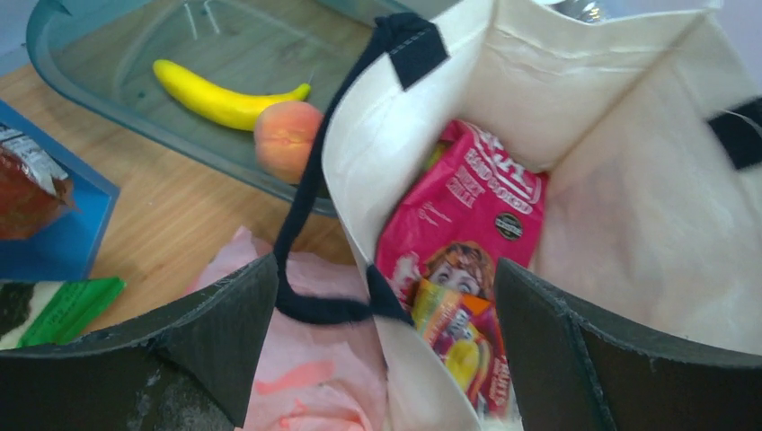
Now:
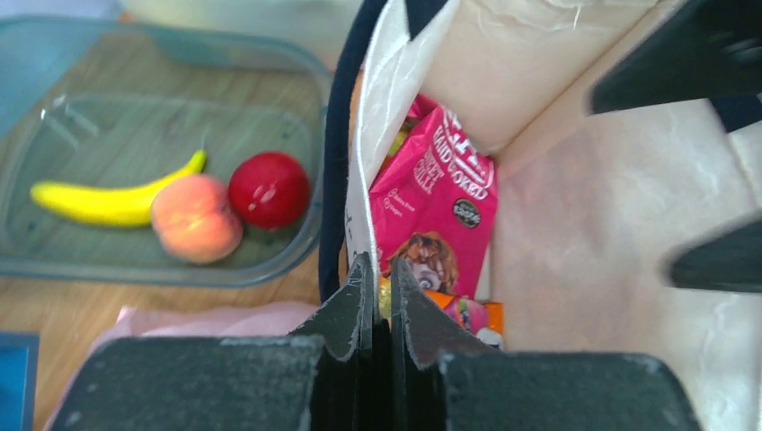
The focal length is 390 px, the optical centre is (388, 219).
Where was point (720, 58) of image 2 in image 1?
moved
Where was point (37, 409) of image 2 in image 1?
[102, 251]
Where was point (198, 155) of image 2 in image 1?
[303, 87]
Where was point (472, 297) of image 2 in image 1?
hidden
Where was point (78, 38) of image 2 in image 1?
out of view
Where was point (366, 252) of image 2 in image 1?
moved
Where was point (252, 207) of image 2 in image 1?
hidden
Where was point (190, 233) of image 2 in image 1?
[287, 151]
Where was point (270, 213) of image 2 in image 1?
hidden
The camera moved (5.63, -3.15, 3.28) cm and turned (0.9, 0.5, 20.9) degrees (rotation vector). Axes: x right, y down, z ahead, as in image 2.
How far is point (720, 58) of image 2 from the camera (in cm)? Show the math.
Match in image 1: it moved, so can't triangulate
Depth ≈ 15.4 cm
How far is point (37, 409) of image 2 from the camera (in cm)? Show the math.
Match in image 1: (102, 251)
Lens distortion: small
Without the rotation = (102, 251) rotated by (-0.9, -0.5, -20.9) degrees = (128, 359)
Shift in x = 128 − 37 = 91 px
Pixels from centre = 128 − 388 = -260 px
Depth = (focal length × move right − pixels from centre × move ahead) / shift = (390 × 5.63 − (-260) × 3.28) / 91 = (2195.7 − (-852.8)) / 91 = 3048.5 / 91 = 33.5 cm
